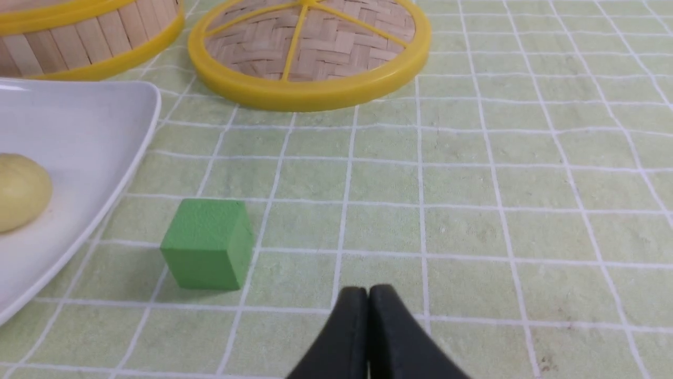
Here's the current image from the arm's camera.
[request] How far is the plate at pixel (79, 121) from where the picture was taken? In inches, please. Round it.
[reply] 14 inches or so.
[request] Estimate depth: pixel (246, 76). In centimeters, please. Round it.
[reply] That's 38 centimeters.
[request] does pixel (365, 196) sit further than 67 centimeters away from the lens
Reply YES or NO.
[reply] NO.
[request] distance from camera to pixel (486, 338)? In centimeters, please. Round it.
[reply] It's 23 centimeters away.
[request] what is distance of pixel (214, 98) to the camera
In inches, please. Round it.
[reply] It's about 15 inches away.
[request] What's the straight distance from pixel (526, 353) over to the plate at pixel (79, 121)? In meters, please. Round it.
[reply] Best guess: 0.34 meters.
